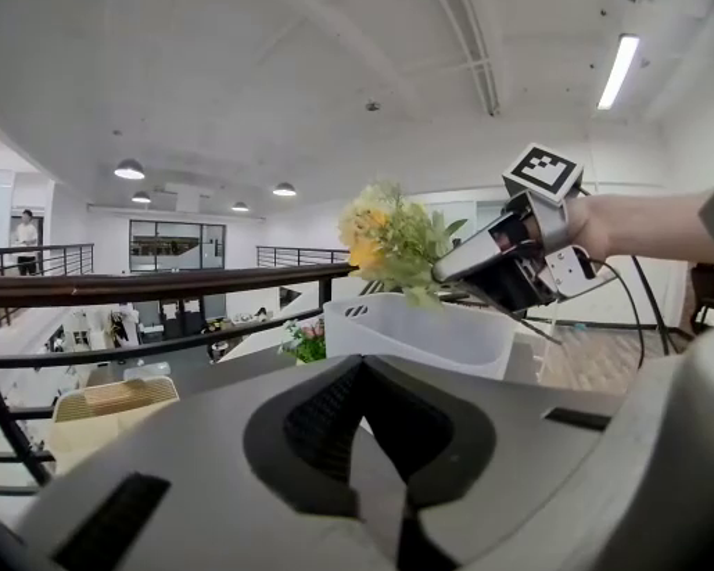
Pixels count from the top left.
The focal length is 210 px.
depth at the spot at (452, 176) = 3.04 m.
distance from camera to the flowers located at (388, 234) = 0.22 m.
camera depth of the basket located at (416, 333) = 0.53 m.
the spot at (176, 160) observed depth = 3.40 m.
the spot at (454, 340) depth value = 0.46 m.
